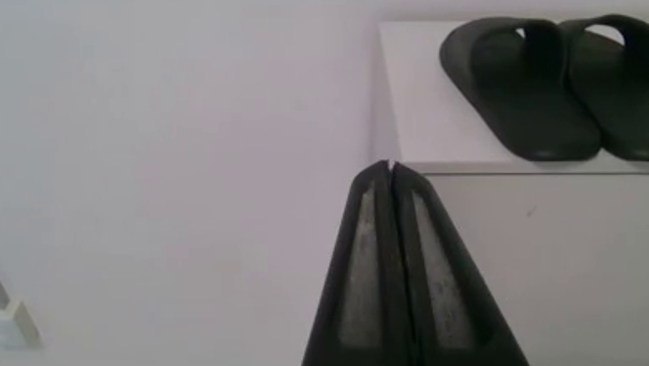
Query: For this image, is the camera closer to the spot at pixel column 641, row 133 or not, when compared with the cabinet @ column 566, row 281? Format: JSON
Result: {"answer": true}
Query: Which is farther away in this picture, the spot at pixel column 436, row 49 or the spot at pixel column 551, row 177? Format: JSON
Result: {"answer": "spot at pixel column 436, row 49"}
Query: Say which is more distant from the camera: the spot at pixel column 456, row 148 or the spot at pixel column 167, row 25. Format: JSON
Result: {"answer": "spot at pixel column 167, row 25"}
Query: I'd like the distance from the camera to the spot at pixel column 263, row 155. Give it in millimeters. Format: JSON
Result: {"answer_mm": 639}
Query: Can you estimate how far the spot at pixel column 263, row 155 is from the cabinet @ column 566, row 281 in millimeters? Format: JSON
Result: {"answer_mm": 369}
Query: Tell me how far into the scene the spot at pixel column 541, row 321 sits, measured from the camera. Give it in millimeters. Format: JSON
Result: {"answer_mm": 417}
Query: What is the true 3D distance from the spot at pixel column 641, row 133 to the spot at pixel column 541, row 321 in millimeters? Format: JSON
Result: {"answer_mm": 168}
